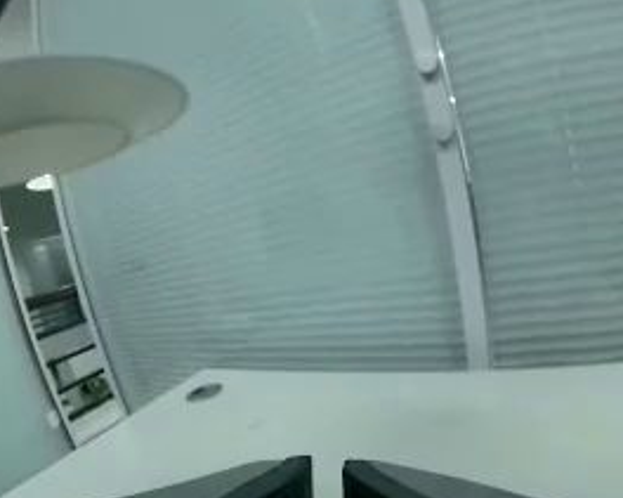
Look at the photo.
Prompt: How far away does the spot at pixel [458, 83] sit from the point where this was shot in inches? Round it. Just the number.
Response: 18

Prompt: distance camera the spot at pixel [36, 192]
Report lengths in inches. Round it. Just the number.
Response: 102

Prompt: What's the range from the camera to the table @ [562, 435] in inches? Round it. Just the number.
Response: 11

